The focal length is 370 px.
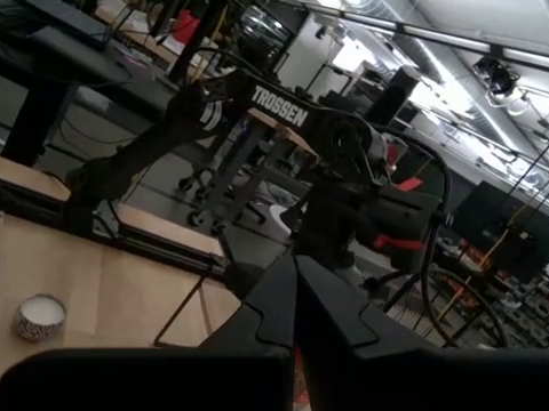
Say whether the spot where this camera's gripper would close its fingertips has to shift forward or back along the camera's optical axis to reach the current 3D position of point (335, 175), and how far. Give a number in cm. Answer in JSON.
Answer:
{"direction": "forward", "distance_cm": 28.4}

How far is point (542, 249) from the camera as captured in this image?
234.2 cm

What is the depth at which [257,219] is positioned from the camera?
363.6 cm

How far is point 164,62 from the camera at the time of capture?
160.5 centimetres

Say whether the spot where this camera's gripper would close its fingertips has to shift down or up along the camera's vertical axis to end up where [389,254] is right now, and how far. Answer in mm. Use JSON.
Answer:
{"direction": "down", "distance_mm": 27}

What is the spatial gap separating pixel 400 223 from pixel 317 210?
86mm

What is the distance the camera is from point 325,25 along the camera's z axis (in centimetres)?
543.1

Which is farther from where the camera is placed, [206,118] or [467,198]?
[467,198]

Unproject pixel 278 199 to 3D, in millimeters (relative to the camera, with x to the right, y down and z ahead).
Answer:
(29, -50, 2972)

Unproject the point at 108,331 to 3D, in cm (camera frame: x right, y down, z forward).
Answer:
(-26.2, 19.9, 56.9)

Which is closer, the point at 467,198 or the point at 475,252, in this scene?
the point at 475,252

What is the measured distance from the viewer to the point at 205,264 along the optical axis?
0.890m

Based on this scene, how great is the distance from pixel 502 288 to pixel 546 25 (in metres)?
2.665

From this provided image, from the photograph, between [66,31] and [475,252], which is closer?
[66,31]

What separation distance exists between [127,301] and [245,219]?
111.60 inches

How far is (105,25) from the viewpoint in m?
1.315

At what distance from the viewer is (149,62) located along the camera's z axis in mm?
1468

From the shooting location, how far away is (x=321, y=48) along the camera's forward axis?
18.063 feet

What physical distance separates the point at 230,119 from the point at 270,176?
229.5cm

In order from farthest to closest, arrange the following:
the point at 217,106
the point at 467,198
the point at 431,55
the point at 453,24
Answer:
the point at 431,55
the point at 453,24
the point at 467,198
the point at 217,106

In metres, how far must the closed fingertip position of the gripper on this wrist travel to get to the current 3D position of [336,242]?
0.287

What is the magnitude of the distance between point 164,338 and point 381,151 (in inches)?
18.83

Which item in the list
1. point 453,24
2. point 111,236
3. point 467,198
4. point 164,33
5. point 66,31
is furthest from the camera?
point 453,24

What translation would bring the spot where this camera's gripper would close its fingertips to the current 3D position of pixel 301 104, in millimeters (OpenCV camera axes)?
(25, -135, 320)

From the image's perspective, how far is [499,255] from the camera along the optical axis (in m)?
2.422

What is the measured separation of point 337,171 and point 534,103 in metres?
5.414

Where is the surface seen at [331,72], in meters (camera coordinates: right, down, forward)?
(0.841, -1.990, 5.579)
